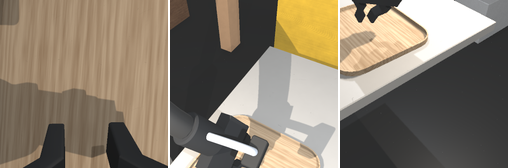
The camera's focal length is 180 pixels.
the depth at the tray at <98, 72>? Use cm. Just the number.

15.1

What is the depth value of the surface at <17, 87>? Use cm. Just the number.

17.7

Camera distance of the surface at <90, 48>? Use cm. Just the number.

15.3

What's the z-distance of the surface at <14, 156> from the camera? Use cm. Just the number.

18.0

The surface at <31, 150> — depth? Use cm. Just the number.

17.3

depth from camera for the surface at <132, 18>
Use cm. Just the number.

14.2

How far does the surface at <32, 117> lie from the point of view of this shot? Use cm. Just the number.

17.2

